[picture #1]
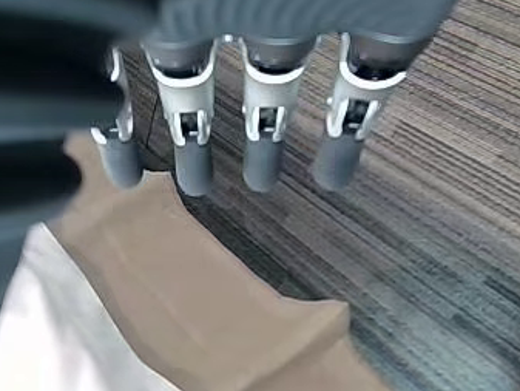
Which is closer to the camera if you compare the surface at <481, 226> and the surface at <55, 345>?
surface at <55, 345>
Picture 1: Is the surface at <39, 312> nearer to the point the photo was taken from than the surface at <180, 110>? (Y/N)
N
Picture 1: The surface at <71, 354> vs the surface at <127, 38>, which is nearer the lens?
surface at <127, 38>
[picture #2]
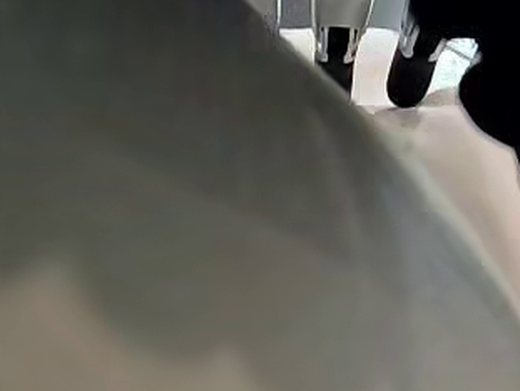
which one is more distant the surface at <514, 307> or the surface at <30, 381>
surface at <514, 307>
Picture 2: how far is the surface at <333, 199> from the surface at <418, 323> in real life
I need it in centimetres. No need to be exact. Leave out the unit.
2
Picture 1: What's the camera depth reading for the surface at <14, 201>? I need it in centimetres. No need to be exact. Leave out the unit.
6
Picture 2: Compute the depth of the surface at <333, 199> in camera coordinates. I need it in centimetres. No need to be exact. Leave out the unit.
7
